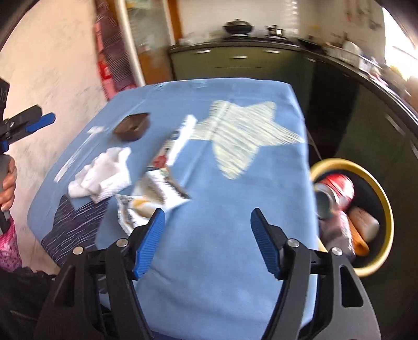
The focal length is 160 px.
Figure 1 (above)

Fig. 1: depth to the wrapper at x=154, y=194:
166 millimetres.
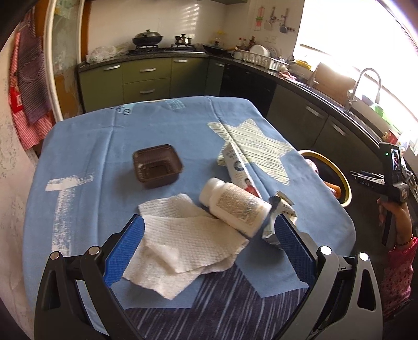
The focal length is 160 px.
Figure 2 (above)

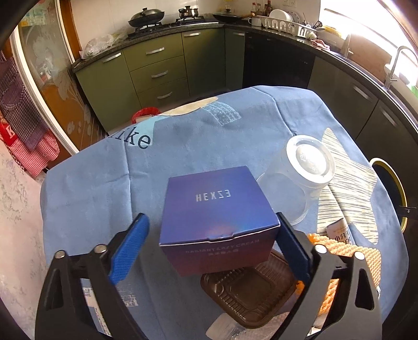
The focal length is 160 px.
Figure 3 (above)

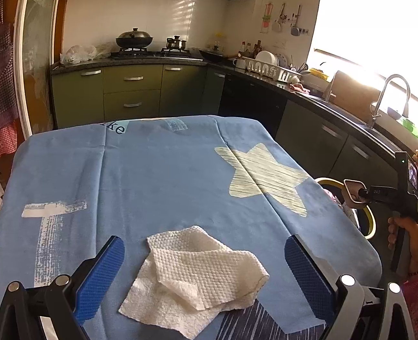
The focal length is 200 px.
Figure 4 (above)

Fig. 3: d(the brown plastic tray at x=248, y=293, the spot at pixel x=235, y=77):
1522 millimetres.
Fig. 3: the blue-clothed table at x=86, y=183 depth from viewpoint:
195 millimetres.
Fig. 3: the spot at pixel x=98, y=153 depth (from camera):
214 millimetres.
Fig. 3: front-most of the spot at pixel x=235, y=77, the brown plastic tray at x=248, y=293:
The brown plastic tray at x=248, y=293.
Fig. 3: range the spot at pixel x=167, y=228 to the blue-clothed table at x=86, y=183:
189 millimetres.
